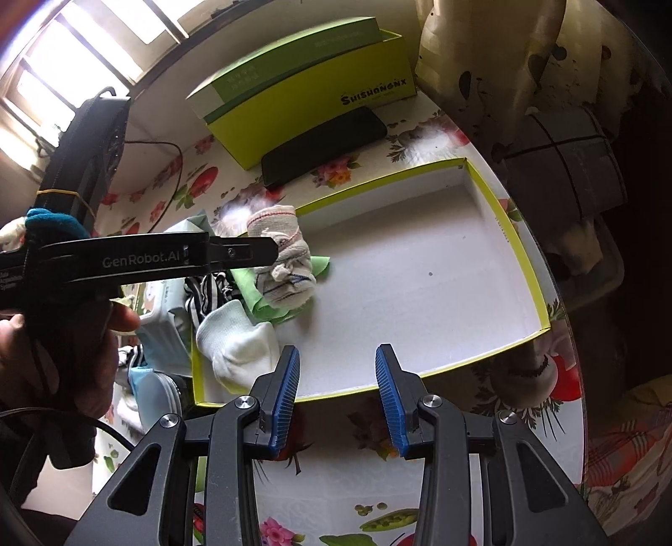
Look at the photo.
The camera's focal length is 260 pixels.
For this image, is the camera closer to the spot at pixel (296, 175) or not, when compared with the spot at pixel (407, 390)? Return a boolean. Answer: false
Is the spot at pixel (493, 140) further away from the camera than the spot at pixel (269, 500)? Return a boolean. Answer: true
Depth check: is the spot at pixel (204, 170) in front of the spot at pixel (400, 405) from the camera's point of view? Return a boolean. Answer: false
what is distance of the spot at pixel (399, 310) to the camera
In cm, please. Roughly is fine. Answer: 19
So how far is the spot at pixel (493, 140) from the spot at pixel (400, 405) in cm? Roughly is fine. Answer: 40
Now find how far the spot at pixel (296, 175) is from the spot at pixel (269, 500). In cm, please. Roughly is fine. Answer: 35
